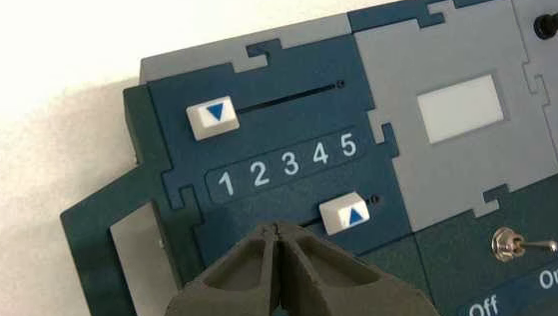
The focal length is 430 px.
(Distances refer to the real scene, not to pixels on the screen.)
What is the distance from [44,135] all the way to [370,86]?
0.181 metres

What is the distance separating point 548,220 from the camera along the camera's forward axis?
0.239 metres

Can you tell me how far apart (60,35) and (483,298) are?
0.271 m

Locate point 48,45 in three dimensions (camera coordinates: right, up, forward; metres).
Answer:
(-0.134, 0.065, 0.242)

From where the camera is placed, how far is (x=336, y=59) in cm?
20.5

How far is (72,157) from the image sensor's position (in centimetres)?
24.2

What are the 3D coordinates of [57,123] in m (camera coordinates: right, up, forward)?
(-0.128, 0.020, 0.240)

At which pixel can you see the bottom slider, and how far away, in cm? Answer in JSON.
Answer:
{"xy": [345, 213], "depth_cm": 18.5}

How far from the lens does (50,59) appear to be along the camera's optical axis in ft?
0.792

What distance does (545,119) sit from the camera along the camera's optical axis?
9.59 inches

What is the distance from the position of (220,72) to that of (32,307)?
0.170 meters

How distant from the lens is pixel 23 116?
0.770ft

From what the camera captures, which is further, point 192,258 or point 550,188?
point 550,188

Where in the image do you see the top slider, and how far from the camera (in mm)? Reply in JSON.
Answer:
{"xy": [213, 117], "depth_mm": 169}

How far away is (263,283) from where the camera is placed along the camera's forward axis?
0.301 feet

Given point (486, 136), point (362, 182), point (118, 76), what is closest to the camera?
point (362, 182)

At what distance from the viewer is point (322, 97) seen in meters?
0.201

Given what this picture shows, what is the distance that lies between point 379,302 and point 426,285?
144 mm

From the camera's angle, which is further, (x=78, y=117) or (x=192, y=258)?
(x=78, y=117)
